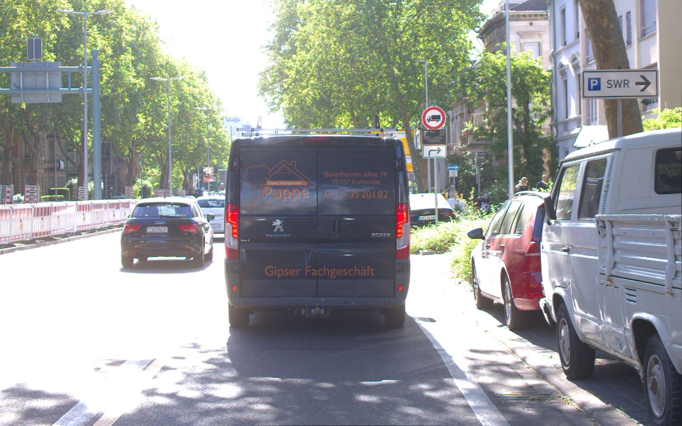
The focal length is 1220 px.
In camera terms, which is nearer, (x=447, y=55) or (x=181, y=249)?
(x=181, y=249)

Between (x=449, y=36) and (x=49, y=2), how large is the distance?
72.0 feet

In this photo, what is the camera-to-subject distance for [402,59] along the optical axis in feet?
221

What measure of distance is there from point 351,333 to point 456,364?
8.56 ft

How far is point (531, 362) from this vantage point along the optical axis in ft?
36.4

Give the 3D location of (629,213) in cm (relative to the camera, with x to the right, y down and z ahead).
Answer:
(199, 3, 831)

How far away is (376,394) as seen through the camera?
366 inches

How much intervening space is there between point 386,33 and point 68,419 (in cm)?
5795

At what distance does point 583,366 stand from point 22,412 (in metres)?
4.24

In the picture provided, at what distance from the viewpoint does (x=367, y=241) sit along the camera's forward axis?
503 inches

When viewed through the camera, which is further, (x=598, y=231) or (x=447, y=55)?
(x=447, y=55)

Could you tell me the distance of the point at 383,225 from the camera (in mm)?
12717

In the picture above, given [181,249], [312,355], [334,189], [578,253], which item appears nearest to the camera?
[578,253]

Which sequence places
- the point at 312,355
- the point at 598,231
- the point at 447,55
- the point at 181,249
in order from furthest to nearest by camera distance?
1. the point at 447,55
2. the point at 181,249
3. the point at 312,355
4. the point at 598,231

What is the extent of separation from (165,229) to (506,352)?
43.8ft

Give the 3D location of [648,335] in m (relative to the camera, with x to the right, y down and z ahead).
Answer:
(1.95, 0.79, 7.67)

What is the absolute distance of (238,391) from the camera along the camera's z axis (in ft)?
30.8

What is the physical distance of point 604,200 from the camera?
8.69m

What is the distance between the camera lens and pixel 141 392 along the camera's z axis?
30.4ft

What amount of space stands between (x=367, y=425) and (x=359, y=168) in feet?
16.4

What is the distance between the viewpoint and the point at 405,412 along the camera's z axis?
8509 mm

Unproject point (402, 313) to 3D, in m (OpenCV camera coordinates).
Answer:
(0.68, 1.12, 13.12)
